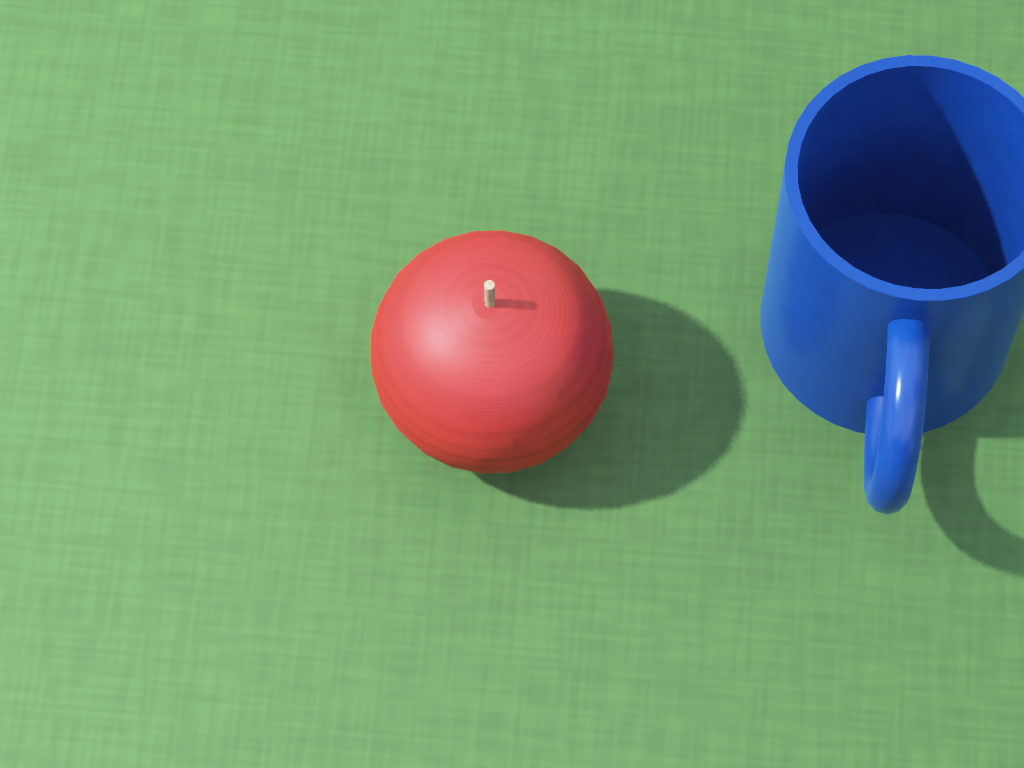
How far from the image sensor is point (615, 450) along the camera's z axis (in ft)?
2.37

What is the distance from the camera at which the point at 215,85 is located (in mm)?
767

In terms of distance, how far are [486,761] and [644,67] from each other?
0.654ft

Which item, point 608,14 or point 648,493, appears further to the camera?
point 608,14

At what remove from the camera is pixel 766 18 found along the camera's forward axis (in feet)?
2.54

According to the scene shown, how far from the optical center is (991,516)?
71.4 cm

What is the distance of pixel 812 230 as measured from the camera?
65.7cm

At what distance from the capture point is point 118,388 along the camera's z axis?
73.0 cm

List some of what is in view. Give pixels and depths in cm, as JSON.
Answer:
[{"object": "mug", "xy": [907, 218], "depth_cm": 74.4}]

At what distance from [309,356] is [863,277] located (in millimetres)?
158

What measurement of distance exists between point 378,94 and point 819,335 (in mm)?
151

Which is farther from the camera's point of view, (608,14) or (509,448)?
(608,14)

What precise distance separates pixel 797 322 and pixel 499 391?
0.254 feet

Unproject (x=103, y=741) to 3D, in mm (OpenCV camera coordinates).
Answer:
(-100, 88, 692)

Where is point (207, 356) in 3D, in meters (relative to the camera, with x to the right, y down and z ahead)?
(-0.079, -0.007, 0.734)

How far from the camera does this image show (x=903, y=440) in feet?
2.14

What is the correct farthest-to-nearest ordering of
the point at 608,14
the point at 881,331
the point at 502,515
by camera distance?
the point at 608,14
the point at 502,515
the point at 881,331

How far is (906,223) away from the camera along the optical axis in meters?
0.74
